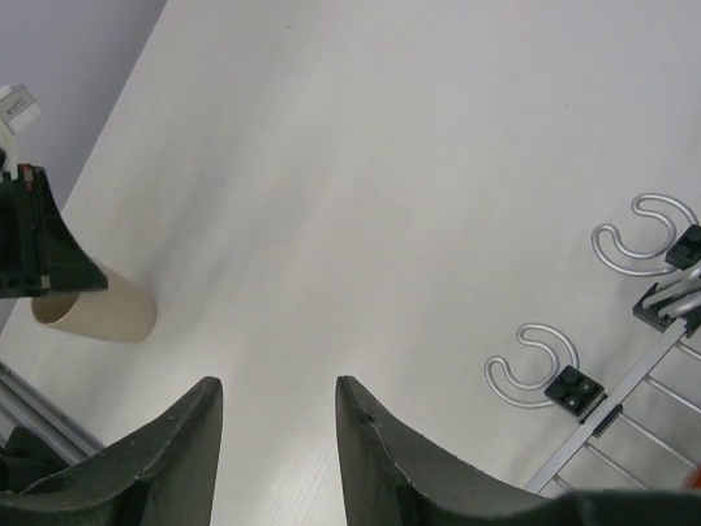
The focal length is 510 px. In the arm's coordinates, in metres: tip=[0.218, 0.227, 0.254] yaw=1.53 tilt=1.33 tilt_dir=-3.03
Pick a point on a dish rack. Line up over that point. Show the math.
Dish rack: pixel (674, 306)
Spot straight below the gripper: (469, 474)
Gap right in the picture ≈ 0.124 m
Gap up in the picture ≈ 0.061 m
Picture right, in the arm's axes = (cos(yaw), sin(yaw)) = (cos(1.53), sin(1.53)) = (0.041, 0.999)
Picture up, in the arm's axes = (-sin(yaw), cos(yaw)) = (-0.999, 0.041)
Move = gap right · picture right + gap up · picture up = 0.124 · (0.041, 0.999) + 0.061 · (-0.999, 0.041) = (-0.056, 0.126) m
Target = tip + move = (0.218, 0.227) + (-0.056, 0.126) = (0.162, 0.353) m
Length of the move = √((-0.056)² + 0.126²) = 0.138 m
Lined up before the move (within 0.02 m)? 0.138 ≥ 0.02, so no
